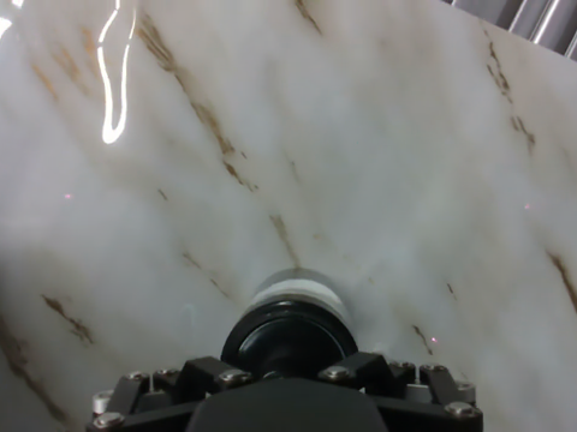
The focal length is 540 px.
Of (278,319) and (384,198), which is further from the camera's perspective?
(384,198)

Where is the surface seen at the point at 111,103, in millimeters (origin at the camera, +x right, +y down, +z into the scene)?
(-113, -72, 347)

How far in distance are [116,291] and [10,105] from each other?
0.449ft

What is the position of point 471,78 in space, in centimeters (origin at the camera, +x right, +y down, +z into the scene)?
(11.4, -8.6, 33.8)

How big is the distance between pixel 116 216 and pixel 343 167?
14.9 cm

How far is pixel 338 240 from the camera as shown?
345 mm

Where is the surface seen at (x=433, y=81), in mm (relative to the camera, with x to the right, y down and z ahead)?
(91, -85, 339)

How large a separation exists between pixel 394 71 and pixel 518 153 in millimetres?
93

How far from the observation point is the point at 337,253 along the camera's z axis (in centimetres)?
34.6

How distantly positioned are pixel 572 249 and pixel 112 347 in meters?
0.299

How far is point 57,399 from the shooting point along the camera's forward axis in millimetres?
356

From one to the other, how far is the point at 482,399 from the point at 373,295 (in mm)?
95

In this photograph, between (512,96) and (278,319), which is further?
(512,96)

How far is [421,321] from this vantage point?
34.6cm

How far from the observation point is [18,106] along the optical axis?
0.350 meters

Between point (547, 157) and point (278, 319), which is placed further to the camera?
point (547, 157)

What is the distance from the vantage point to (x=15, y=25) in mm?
349

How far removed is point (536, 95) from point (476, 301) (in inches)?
5.29

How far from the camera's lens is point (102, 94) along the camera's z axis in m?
0.347

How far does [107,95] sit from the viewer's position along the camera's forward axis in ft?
1.140

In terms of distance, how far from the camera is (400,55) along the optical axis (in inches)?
13.34
